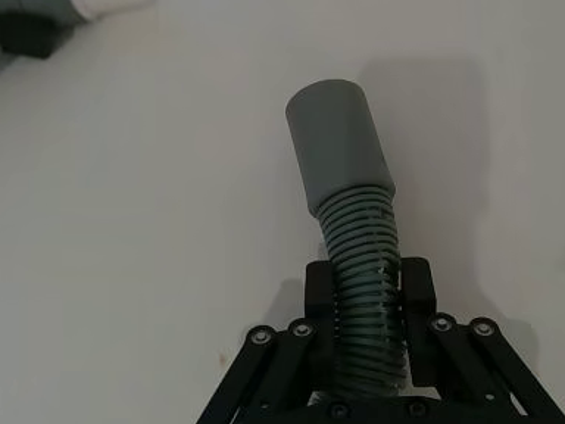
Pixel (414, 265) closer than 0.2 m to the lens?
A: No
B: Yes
B
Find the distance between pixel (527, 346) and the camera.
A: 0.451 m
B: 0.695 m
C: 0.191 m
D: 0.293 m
C
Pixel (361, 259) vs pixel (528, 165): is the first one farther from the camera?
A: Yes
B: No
B
